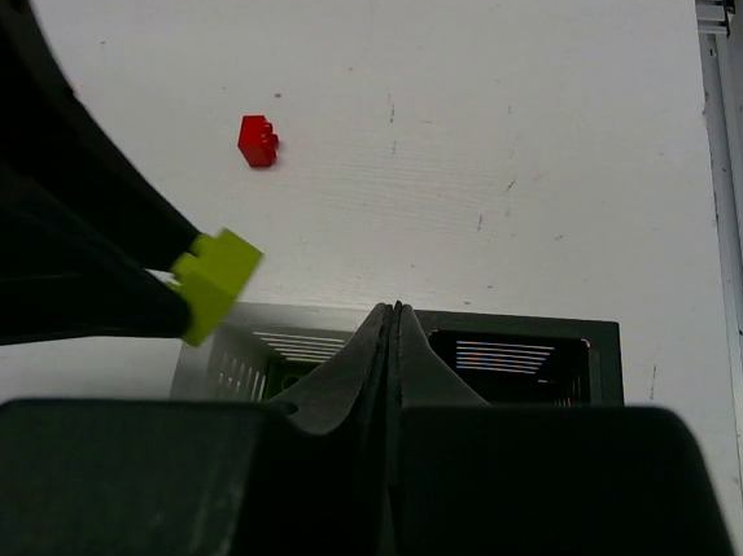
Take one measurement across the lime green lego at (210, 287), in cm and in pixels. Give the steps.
Actual size ≈ 2.4 cm
Endpoints: (174, 263), (232, 302)
Size in the image = √((232 − 174)² + (302 − 263)²) = 70 px
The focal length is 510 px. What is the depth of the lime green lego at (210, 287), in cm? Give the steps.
Depth = focal length × actual size / size in the image = 510 × 2.4 / 70 = 17.5 cm
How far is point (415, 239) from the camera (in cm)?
41.2
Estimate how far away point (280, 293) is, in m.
0.40
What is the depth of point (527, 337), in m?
0.24
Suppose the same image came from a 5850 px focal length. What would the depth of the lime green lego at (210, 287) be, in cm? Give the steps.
Depth = focal length × actual size / size in the image = 5850 × 2.4 / 70 = 200.6 cm
